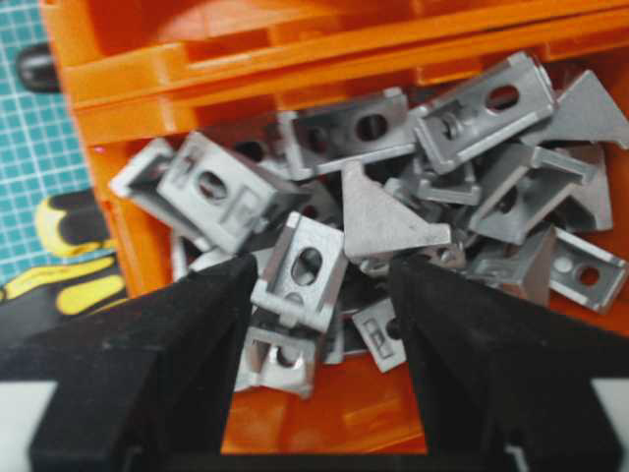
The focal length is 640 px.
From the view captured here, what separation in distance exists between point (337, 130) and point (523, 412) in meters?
0.126

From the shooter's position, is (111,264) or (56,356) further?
(111,264)

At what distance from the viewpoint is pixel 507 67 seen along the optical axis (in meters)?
0.175

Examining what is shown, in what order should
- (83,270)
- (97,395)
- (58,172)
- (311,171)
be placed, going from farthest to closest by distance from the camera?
(58,172) → (83,270) → (311,171) → (97,395)

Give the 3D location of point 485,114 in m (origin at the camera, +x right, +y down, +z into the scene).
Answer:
(0.050, -0.038, 0.184)

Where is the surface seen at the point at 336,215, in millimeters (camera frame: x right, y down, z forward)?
(7, -9, 182)

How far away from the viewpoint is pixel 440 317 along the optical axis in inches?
4.08

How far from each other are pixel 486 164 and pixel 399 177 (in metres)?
0.025

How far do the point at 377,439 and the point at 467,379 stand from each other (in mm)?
92

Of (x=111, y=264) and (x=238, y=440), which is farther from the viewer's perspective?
(x=111, y=264)

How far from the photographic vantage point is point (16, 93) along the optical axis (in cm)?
38.0

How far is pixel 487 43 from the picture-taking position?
16.0 cm

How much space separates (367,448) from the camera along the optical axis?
0.578ft

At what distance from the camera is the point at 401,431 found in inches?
7.01

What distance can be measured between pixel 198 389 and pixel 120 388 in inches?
1.70

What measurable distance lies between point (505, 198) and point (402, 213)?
1.94 inches

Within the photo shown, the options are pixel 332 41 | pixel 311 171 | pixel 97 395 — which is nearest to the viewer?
pixel 97 395

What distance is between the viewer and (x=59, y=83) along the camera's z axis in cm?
23.6

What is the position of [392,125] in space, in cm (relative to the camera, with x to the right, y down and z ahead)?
(2.4, -3.5, 18.5)

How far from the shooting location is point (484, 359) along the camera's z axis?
0.083 metres

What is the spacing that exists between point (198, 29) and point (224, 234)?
8.4cm

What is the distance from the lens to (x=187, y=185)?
0.165 m

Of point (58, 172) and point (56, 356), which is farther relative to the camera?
point (58, 172)
